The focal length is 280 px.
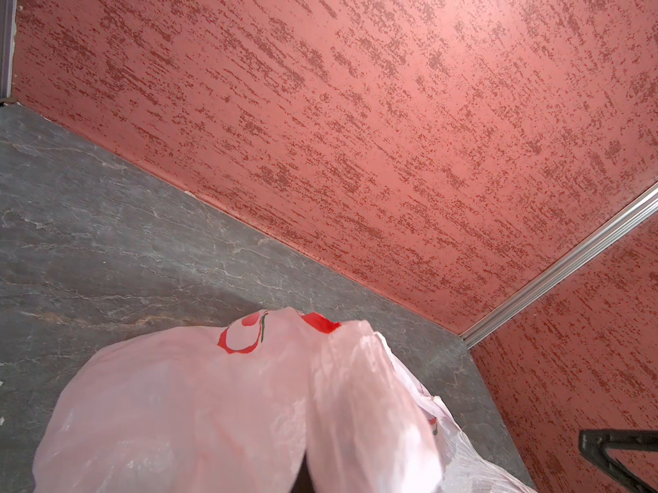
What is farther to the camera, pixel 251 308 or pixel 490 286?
pixel 490 286

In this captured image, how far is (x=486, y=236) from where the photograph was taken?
68.1cm

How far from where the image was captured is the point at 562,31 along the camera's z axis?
1.460 feet

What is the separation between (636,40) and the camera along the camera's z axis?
0.457 m

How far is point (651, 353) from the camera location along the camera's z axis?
559mm

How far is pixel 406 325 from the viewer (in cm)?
69.9

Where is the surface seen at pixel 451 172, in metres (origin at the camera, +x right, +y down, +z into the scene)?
(0.259, -0.145, 0.576)

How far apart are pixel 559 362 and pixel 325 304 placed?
0.622m

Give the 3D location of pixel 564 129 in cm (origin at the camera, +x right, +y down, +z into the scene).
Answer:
(47.2, -21.9, 53.8)

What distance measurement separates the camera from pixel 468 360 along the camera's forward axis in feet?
2.560

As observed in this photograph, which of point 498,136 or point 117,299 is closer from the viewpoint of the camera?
point 117,299

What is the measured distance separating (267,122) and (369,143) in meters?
0.192

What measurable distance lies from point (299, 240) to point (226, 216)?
0.167 metres

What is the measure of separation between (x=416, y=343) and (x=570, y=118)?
0.545 meters

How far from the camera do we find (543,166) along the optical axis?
0.581 m

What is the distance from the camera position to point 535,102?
50.6 centimetres

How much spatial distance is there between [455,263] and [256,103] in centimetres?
58.5

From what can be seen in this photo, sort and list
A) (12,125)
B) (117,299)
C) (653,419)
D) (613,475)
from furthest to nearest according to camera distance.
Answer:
1. (653,419)
2. (12,125)
3. (117,299)
4. (613,475)

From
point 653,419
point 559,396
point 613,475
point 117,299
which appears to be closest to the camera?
point 613,475

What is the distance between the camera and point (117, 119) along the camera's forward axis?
495 mm

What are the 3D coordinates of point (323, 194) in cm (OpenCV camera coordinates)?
(-1.0, -10.3, 58.8)

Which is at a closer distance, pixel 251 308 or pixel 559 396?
pixel 251 308

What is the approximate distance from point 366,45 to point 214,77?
0.833ft
